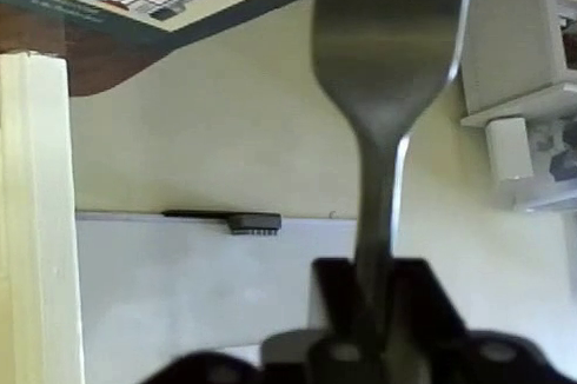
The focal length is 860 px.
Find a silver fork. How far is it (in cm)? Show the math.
Pixel: (386, 18)
Edges: (312, 38), (456, 68)
Span in pixels = sqrt((456 - 312)**2 + (68 - 38)**2) = 147 px
Real span ~ 2.6 cm
Distance = focal length * real span / span in pixels = 860 * 2.6 / 147 = 15.2 cm
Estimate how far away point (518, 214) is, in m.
2.826
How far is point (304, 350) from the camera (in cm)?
13.5
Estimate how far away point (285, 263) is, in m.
2.232
